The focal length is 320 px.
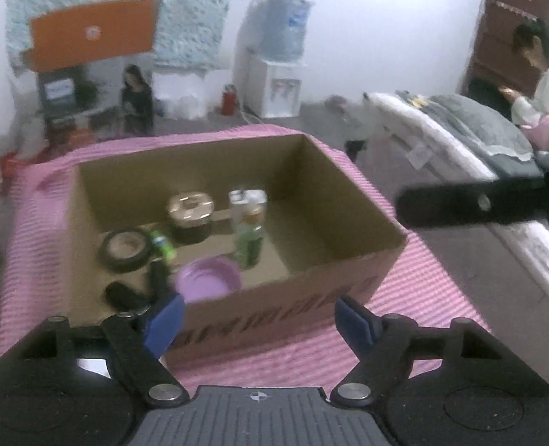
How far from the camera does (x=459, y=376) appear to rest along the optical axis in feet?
0.20

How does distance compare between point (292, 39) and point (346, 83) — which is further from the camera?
point (346, 83)

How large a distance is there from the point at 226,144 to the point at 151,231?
0.482 ft

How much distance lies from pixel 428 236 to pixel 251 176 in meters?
0.51

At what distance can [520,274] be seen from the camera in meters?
0.48

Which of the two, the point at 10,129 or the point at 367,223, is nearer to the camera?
the point at 367,223

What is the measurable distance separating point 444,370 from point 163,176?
1.186 ft

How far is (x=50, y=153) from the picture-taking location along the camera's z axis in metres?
0.95

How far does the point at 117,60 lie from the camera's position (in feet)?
2.91

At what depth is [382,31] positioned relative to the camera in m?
1.89

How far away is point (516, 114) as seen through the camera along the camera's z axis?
3.169 feet

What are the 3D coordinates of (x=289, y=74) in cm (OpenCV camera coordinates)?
(8.9, -83.0, 164.7)

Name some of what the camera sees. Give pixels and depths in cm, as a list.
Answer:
- pink cloth (421,298): 37.2 cm
- small green tube (163,245): 35.5 cm
- box (293,285): 24.5 cm

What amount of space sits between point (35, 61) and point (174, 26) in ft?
3.02

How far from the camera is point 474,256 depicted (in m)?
0.59

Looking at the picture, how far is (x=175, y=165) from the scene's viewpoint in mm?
366

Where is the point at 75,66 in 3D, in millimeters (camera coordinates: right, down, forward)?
(-652, -522, 808)

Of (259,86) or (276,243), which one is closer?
(276,243)
